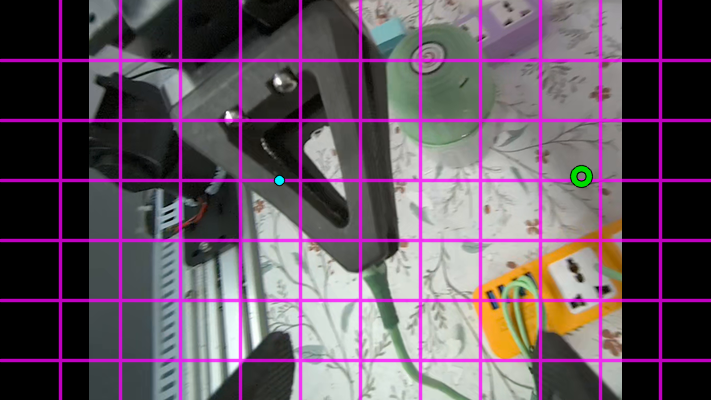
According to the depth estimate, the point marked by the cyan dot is 11.9 centimeters from the camera.
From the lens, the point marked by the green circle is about 27.5 centimeters away.
